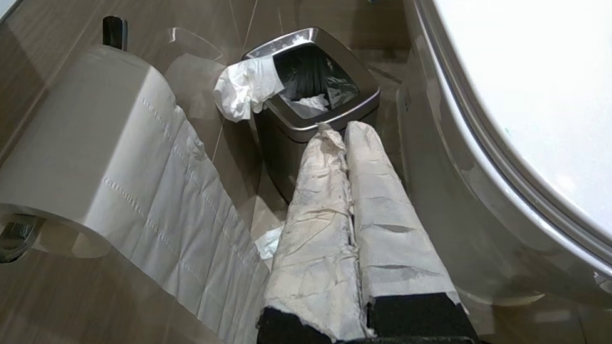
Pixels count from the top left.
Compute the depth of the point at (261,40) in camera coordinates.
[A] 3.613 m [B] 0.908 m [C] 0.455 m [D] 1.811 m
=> B
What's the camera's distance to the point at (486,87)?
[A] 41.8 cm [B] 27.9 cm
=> A
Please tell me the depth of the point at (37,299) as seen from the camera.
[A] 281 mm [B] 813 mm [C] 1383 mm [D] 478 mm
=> A
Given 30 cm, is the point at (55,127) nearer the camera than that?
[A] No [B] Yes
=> B
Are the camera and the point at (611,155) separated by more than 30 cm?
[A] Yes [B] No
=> A
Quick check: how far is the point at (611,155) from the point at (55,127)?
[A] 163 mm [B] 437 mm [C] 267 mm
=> B
